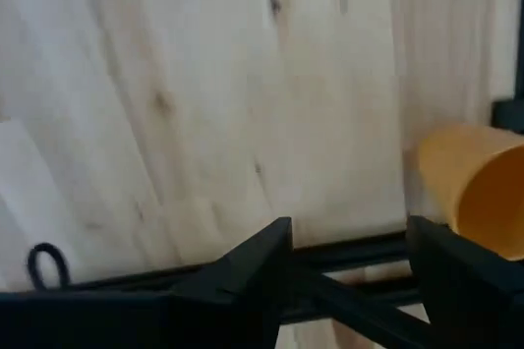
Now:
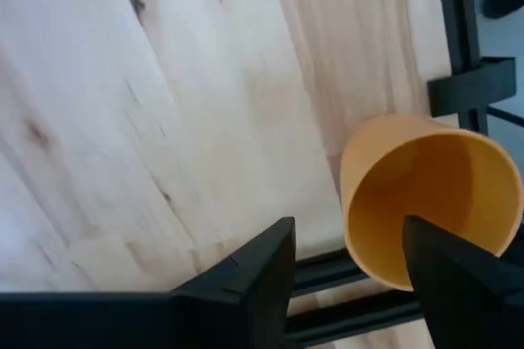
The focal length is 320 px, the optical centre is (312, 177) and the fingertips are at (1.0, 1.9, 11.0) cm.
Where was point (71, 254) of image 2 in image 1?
[162, 211]
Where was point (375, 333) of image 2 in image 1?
[406, 308]
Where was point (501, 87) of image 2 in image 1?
out of view
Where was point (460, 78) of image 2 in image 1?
[520, 102]
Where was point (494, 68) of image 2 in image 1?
out of view
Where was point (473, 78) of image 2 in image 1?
out of view
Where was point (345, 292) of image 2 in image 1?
[388, 269]
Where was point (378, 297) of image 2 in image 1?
[409, 278]
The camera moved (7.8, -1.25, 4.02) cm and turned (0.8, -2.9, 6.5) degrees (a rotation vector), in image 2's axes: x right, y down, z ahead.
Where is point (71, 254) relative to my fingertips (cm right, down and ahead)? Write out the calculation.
In image 1: (162, 211)
Lens distortion: small
Without the rotation = (162, 211) rotated by (-0.8, 2.9, -6.5) degrees = (186, 230)
Disparity in x = 186 - 71 = 115 px
Pixels from centre = 186 - 312 = -126 px
Depth = (focal length × move right - pixels from centre × move ahead) / disparity = (320 × 7.8 - (-126) × 4.02) / 115 = (2496 - (-506.52)) / 115 = 3002.52 / 115 = 26.1 cm
Right of the camera ≈ -20.0 cm
Down from the camera ≈ 6.3 cm
Offset = (right, down, depth) - fingertips = (-20.0, 6.3, 26.1) - (1.0, 1.9, 11.0) = (-21.0, 4.4, 15.1) cm
If I closed now, would that point be between the fingertips? no
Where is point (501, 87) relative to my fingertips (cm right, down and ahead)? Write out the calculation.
In image 1: out of view, so can't triangulate
Depth by eye ≈ 21.7 cm
Right of the camera ≈ 13.0 cm
Down from the camera ≈ -6.2 cm
Offset = (right, down, depth) - fingertips = (13.0, -6.2, 21.7) - (1.0, 1.9, 11.0) = (12.0, -8.1, 10.7) cm
If I closed now, would that point be between the fingertips? no
